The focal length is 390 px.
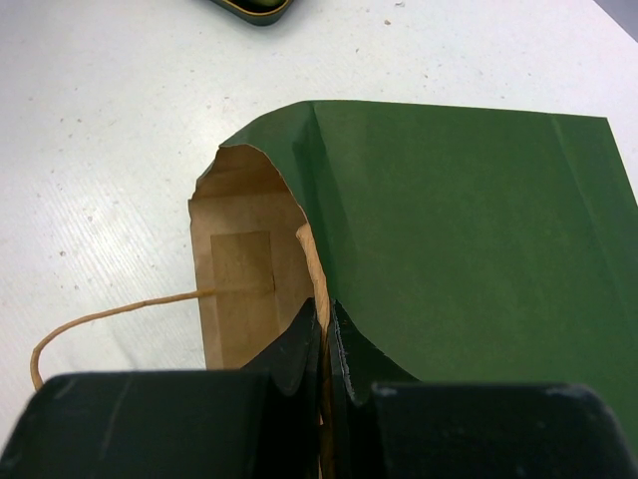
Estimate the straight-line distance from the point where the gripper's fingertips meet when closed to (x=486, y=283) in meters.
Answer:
0.092

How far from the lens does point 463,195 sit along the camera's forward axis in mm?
205

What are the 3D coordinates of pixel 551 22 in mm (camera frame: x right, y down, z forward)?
(240, -238, 413)

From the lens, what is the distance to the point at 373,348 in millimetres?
96

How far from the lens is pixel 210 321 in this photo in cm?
26.8

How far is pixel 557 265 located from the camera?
211 millimetres

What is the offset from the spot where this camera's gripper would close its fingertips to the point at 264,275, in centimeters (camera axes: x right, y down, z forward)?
(-4.1, 0.2, 11.6)

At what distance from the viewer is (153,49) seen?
0.374m

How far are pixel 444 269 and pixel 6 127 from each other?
0.395 m

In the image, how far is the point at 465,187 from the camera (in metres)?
0.207

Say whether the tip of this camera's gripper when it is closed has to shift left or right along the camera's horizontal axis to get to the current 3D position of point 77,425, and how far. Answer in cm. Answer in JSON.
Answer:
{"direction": "left", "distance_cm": 1.9}

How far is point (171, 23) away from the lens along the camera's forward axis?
38.2 cm

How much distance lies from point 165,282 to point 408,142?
231 mm

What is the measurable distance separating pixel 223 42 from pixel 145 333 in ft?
0.925

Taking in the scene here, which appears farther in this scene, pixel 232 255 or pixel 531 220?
pixel 232 255

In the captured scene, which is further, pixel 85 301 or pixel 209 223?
pixel 85 301

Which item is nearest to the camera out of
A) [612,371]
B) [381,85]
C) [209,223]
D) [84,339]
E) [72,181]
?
[612,371]

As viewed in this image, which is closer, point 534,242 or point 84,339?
point 534,242

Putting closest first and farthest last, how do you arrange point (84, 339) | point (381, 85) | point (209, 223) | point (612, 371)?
point (612, 371) < point (209, 223) < point (84, 339) < point (381, 85)

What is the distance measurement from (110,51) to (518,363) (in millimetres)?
427

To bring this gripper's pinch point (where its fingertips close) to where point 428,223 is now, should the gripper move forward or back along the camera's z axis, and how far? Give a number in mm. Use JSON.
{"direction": "forward", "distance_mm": 43}

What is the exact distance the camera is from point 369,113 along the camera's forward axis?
0.634 ft

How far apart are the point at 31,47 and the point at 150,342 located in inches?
11.91

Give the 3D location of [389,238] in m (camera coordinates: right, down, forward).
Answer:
(0.029, -0.004, 0.182)

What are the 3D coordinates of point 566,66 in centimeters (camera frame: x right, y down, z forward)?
(24.9, -18.6, 40.2)

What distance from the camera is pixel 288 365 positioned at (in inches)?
3.30

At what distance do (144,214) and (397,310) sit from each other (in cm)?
25.7
